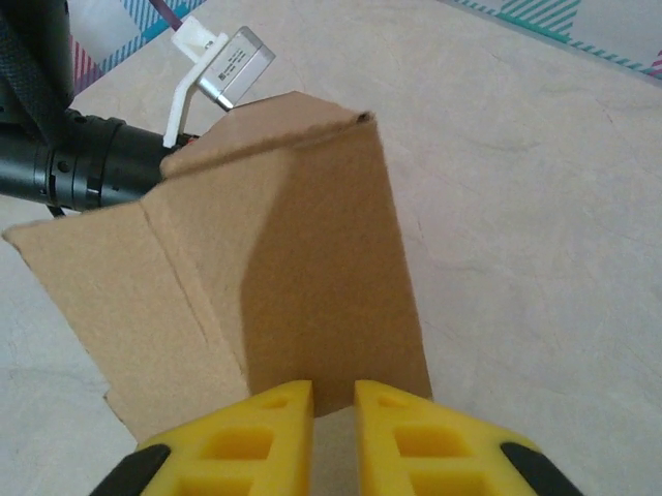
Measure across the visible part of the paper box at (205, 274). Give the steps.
Real size ≈ 7.7 cm
Edge pixels: (57, 305), (400, 235)
Size in pixels = √((400 - 57)² + (305 - 235)²) = 350 px
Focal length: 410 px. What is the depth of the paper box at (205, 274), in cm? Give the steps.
Distance from the camera = focal length × real size / size in pixels = 410 × 7.7 / 350 = 9.0 cm
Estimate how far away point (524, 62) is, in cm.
42.7
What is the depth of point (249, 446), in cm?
7.3
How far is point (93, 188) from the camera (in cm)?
22.0
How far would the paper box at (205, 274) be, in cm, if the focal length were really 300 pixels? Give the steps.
Distance from the camera = focal length × real size / size in pixels = 300 × 7.7 / 350 = 6.6 cm
